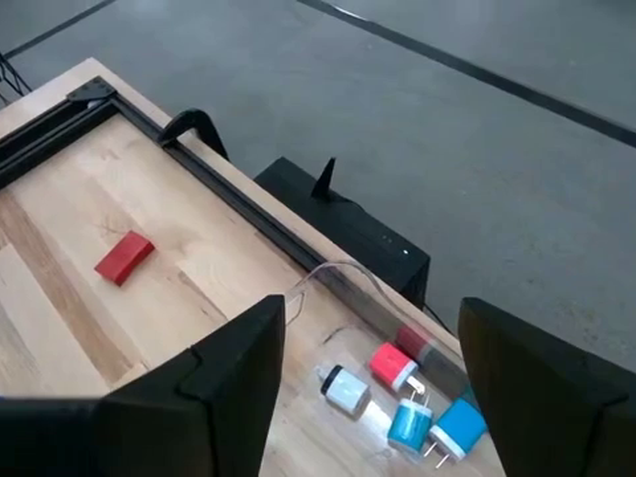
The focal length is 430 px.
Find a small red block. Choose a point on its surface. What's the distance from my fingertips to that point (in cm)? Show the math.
Where the fingertips would meet: at (373, 314), depth ≈ 10.9 cm
Small red block: at (134, 247), depth ≈ 51.3 cm
Ahead = object depth - fingertip depth = 51.3 - 10.9 = 40.4 cm
Right of the fingertips ≈ -24.6 cm
Down from the fingertips ≈ -1.2 cm
Distance = √(ahead² + right² + down²) = √(40.4² + (-24.6)² + (-1.2)²) = 47.3 cm
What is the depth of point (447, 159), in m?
1.710
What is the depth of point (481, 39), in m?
2.101
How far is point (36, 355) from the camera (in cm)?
46.6
